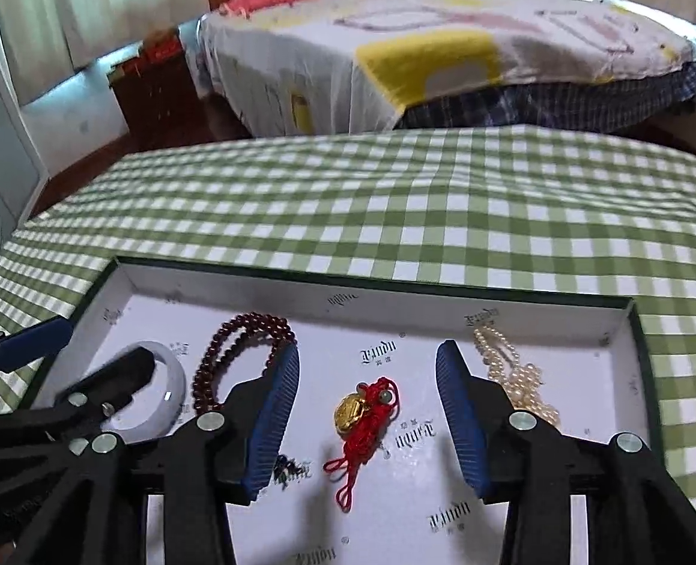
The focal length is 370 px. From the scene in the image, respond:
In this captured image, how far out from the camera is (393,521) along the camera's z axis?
5.22 inches

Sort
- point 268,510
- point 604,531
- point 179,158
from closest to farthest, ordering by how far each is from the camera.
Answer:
point 604,531, point 268,510, point 179,158

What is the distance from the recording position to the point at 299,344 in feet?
0.66

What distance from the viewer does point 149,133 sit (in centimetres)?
176.7

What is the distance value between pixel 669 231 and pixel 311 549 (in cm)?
30.2

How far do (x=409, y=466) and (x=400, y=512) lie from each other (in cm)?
2.2

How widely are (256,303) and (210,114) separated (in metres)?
2.19

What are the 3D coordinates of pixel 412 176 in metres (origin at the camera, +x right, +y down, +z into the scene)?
(0.053, -0.087, 0.293)

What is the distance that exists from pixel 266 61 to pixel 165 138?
1495 mm

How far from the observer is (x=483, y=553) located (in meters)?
0.11

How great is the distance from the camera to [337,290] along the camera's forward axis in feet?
0.62

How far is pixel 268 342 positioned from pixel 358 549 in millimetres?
121

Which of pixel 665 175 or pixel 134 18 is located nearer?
pixel 665 175

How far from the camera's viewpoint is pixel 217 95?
2.03 m

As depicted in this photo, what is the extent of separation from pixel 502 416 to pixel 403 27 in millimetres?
572

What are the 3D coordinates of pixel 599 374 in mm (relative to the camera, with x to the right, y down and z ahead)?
(127, 50, 153)

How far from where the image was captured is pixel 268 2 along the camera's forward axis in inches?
56.77

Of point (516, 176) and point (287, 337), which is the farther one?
point (516, 176)

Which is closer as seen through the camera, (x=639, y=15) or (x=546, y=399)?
(x=546, y=399)

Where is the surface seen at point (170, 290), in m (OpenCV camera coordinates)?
(-0.123, 0.007, 0.236)

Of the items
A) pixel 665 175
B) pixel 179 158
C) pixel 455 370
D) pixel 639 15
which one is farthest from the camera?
pixel 639 15

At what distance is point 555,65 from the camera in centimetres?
47.2

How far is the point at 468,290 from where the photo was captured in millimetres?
171
